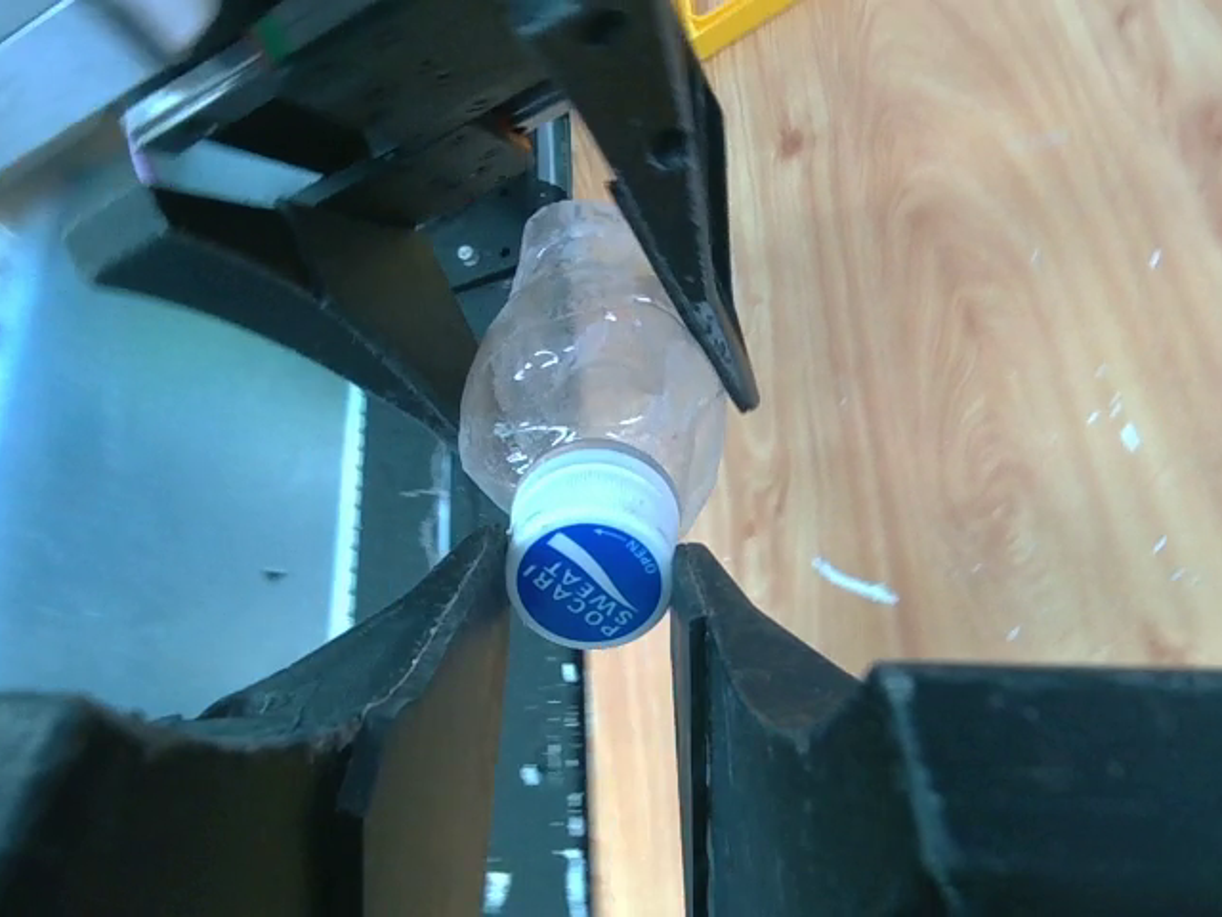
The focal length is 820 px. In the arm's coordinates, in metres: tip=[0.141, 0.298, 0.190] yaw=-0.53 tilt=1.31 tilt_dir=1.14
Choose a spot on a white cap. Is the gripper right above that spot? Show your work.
White cap: pixel (594, 514)
Going straight down, the gripper lands at: (591, 552)
Offset right in the picture ≈ 0.009 m
Offset up in the picture ≈ 0.001 m
Picture right, in the arm's axes = (cos(yaw), sin(yaw)) = (cos(-0.53), sin(-0.53)) = (0.863, -0.506)
Picture up, in the arm's axes = (-sin(yaw), cos(yaw)) = (0.506, 0.863)
Move = offset right × picture right + offset up × picture up = 0.009 × (0.863, -0.506) + 0.001 × (0.506, 0.863) = (0.008, -0.004) m
Target = tip + move = (0.141, 0.298) + (0.008, -0.004) = (0.149, 0.294) m
Length of the move = √(0.008² + (-0.004)²) = 0.009 m
Lined up (within 0.02 m)? 0.009 < 0.02, so yes
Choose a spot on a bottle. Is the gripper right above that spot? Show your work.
Bottle: pixel (594, 409)
Going straight down, the gripper lands at: (591, 552)
Offset right in the picture ≈ -0.001 m
Offset up in the picture ≈ 0.031 m
Picture right, in the arm's axes = (cos(yaw), sin(yaw)) = (cos(-0.53), sin(-0.53)) = (0.863, -0.506)
Picture up, in the arm's axes = (-sin(yaw), cos(yaw)) = (0.506, 0.863)
Move = offset right × picture right + offset up × picture up = -0.001 × (0.863, -0.506) + 0.031 × (0.506, 0.863) = (0.015, 0.027) m
Target = tip + move = (0.141, 0.298) + (0.015, 0.027) = (0.156, 0.325) m
Length of the move = √(0.015² + 0.027²) = 0.031 m
Lined up (within 0.02 m)? 0.031 ≥ 0.02, so no
